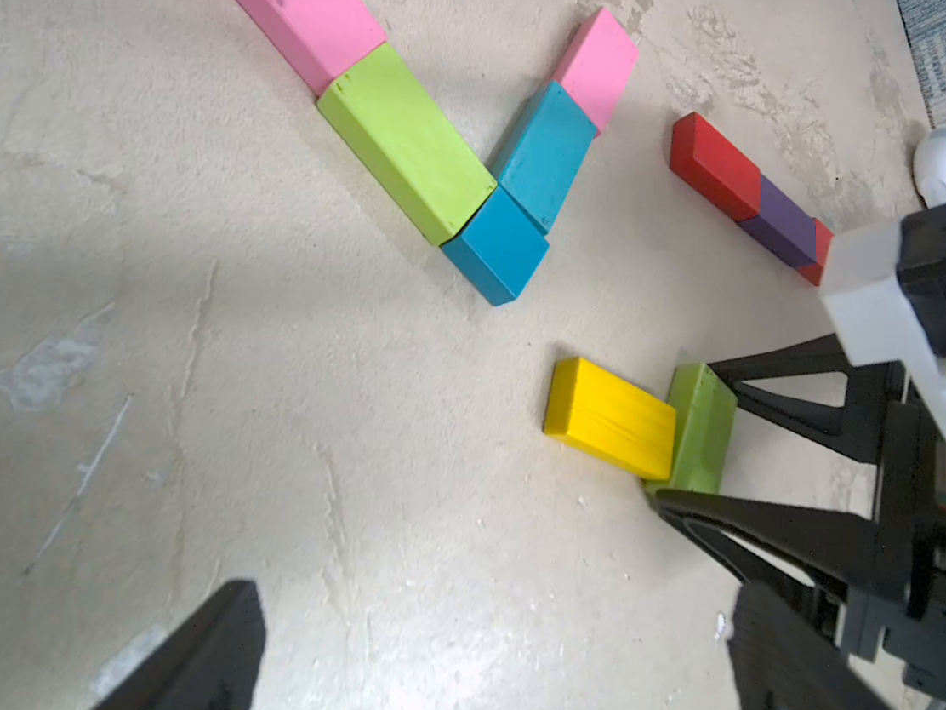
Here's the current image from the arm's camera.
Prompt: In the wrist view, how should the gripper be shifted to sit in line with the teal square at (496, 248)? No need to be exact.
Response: 0 centimeters to the left; 1 centimeter up.

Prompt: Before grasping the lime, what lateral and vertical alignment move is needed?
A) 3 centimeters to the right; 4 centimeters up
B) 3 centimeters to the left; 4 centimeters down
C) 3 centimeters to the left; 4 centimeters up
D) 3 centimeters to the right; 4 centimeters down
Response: C

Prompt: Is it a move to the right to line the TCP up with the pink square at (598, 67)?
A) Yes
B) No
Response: A

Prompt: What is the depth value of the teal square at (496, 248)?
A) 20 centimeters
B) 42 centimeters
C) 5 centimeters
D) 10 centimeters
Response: A

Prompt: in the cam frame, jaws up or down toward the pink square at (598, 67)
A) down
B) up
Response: B

